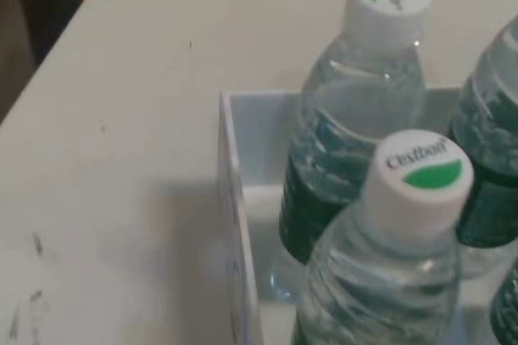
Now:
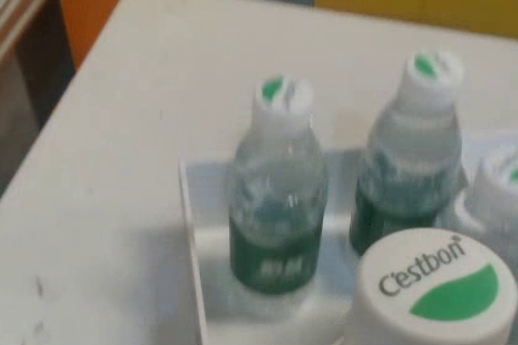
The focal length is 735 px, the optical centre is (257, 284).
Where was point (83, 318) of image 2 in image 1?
[92, 287]
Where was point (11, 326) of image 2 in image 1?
[1, 292]
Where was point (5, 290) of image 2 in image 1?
out of view
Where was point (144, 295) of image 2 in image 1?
[167, 262]
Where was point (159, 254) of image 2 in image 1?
[186, 212]
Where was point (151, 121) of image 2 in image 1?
[178, 53]
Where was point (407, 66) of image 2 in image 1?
out of view
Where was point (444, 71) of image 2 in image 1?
out of view
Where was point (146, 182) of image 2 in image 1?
[171, 125]
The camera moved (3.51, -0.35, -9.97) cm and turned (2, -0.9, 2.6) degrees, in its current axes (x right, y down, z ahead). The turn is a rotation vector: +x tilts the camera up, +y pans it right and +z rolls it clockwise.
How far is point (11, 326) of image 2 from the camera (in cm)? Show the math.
In image 1: (1, 292)
Lens distortion: small
Corrected for the turn = (1, 292) rotated by (-2, 0.9, -2.6) degrees = (15, 329)
Disparity in x = 15 - 11 = 4 px, too small to triangulate
Estimated depth ≈ 50.3 cm
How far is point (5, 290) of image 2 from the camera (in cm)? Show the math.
In image 1: out of view, so can't triangulate
Estimated depth ≈ 52.1 cm
